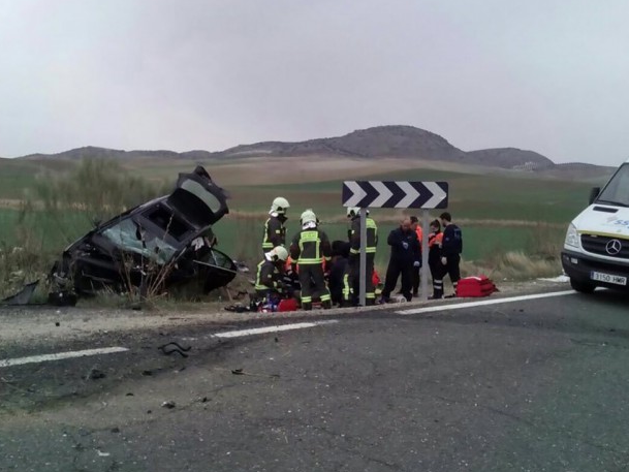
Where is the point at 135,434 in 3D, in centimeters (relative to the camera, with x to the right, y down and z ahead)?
(-109, 121, 429)

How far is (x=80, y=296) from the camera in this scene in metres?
9.93

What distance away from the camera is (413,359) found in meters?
6.31

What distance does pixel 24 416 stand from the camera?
4.47m

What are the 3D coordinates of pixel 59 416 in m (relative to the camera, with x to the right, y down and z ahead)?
(-1.63, 1.16, 4.51)

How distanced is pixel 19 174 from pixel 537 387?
497 inches

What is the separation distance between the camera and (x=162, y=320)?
7772 millimetres

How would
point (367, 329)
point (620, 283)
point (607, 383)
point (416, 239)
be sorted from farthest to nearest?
point (416, 239)
point (620, 283)
point (367, 329)
point (607, 383)

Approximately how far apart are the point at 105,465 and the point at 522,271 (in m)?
14.0

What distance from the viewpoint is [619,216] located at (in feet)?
32.9

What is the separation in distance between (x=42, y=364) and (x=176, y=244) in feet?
17.0

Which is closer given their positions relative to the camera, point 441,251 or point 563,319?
point 563,319

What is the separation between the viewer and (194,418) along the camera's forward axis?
4.61m

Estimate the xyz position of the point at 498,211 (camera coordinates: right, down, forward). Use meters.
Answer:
(6.88, -0.93, 26.33)

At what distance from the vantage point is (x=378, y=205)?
1037 cm

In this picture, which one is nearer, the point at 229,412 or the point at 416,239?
the point at 229,412

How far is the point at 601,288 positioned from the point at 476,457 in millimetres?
8356

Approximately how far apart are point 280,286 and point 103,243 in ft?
9.49

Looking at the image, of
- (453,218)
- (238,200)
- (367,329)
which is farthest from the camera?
(453,218)

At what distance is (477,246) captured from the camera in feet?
70.8

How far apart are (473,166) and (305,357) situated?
2720 cm

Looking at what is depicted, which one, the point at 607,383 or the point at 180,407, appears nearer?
the point at 180,407

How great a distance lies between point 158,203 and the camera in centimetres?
1131
